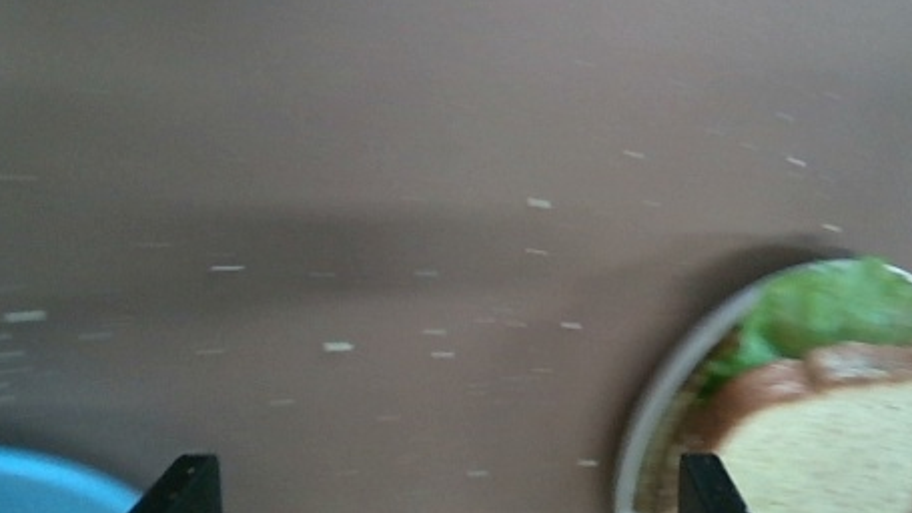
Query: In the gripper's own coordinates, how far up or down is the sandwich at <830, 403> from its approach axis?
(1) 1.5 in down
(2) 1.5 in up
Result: (1) 1.5 in down
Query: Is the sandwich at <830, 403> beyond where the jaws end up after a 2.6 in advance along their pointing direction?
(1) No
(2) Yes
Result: (2) Yes
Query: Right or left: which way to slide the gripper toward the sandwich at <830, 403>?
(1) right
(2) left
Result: (1) right
